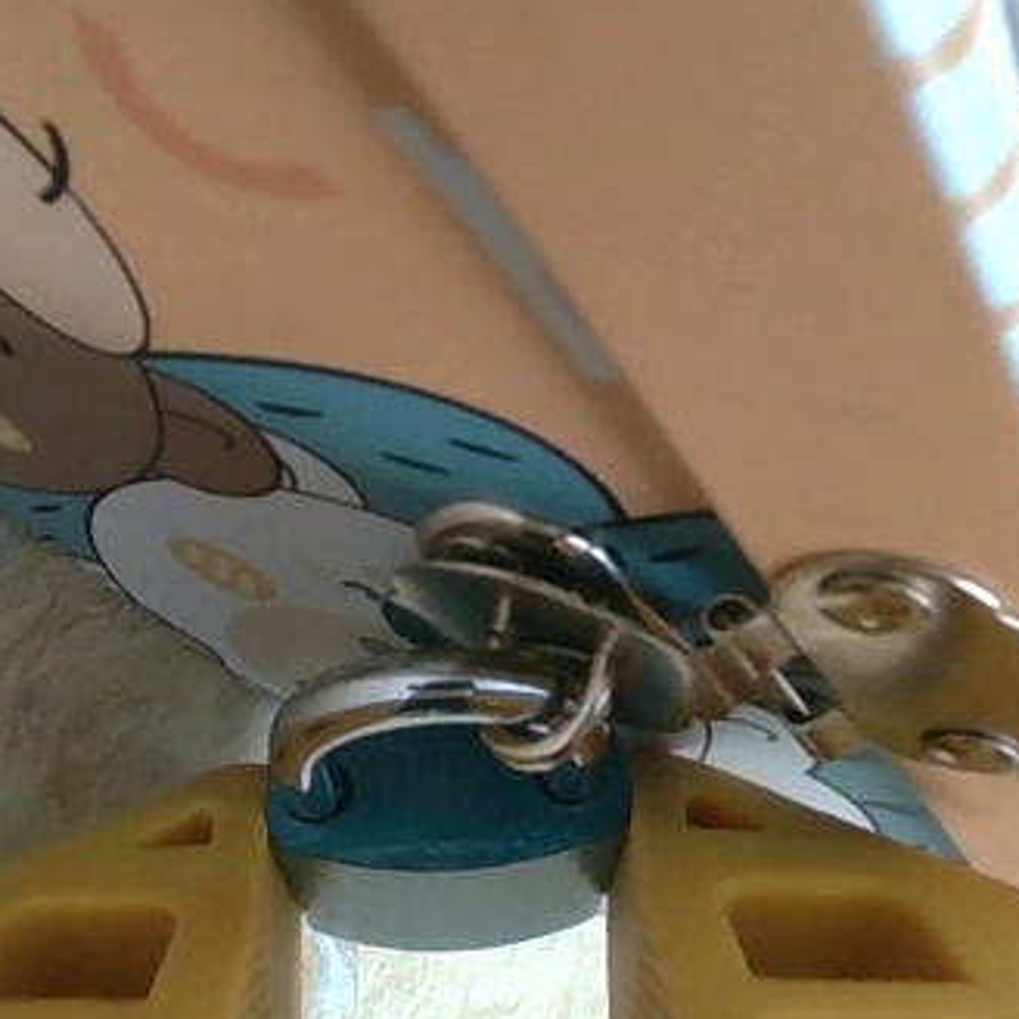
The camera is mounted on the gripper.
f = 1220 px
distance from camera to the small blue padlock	7.8 cm
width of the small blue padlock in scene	2.5 cm
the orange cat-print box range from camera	4.4 cm
